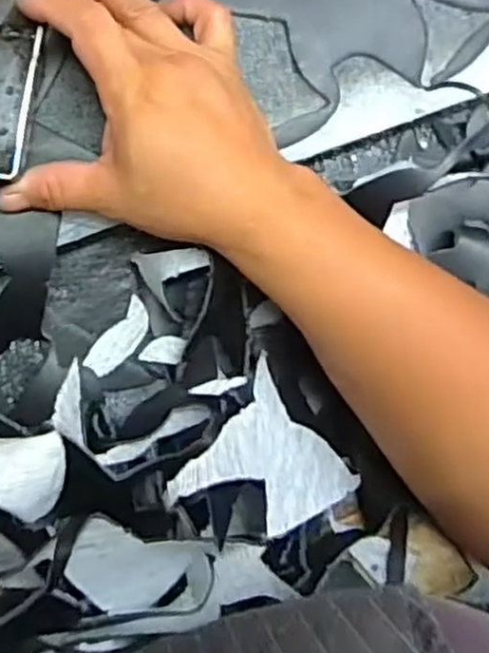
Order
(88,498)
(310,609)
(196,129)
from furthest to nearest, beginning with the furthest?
(88,498), (196,129), (310,609)

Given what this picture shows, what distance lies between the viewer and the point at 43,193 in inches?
12.95

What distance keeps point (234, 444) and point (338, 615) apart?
97 mm

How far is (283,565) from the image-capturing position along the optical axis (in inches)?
14.53

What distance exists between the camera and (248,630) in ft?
0.886

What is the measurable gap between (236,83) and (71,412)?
0.566 feet

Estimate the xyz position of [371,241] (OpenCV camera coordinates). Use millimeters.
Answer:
(58, -41, 337)

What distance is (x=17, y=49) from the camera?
12.60 inches

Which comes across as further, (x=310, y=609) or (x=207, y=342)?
(x=207, y=342)

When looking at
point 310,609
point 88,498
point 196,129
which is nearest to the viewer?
point 310,609

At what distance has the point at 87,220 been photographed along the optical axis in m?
0.354

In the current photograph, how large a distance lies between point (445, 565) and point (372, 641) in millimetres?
163

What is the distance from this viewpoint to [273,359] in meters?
0.400

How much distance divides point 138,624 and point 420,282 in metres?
0.197

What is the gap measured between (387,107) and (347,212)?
0.081 meters

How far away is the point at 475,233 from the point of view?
409 millimetres

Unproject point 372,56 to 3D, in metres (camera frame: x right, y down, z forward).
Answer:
(0.069, -0.147, 0.376)

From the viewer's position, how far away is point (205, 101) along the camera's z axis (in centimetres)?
30.7

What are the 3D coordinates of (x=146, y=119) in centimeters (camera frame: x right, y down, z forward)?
(-4.3, -9.1, 29.8)

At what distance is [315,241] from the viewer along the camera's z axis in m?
0.322

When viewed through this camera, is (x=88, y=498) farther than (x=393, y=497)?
No

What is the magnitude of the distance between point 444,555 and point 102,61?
293 millimetres

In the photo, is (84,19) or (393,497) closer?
(84,19)
